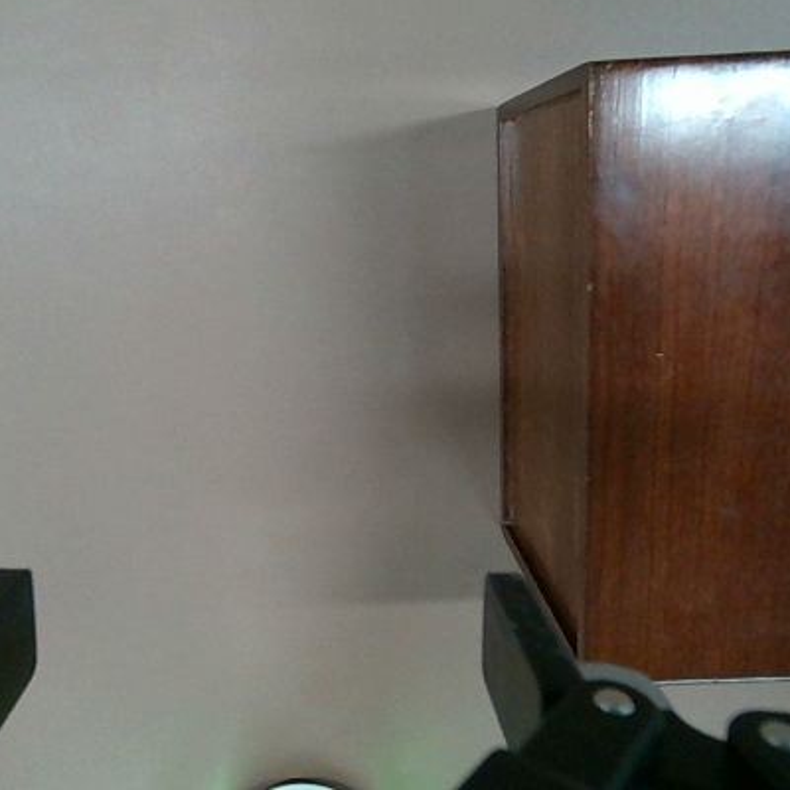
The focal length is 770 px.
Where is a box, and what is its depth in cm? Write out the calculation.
Position in the image: (735, 356)
Opposite edges: (714, 58), (714, 676)
Apparent span = 676 − 58 = 618 px
Physical span ≈ 33.7 cm
Distance = focal length × physical span / apparent span = 770 × 33.7 / 618 = 42.0 cm
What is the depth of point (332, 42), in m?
0.58
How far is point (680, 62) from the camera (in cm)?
37.8
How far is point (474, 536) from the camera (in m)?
0.64
